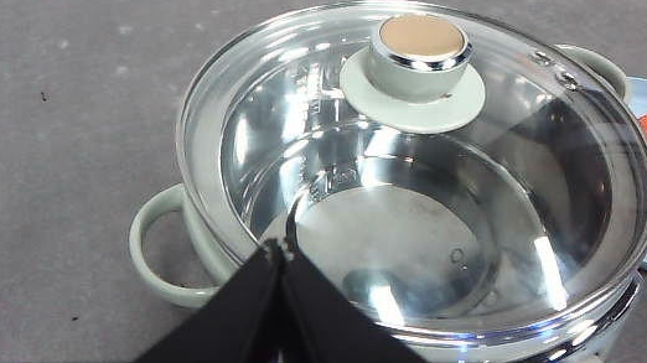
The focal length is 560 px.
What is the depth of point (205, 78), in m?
0.324
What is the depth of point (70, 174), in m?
0.463
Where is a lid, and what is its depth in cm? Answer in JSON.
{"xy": [399, 238], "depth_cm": 35.0}
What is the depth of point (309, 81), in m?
0.361
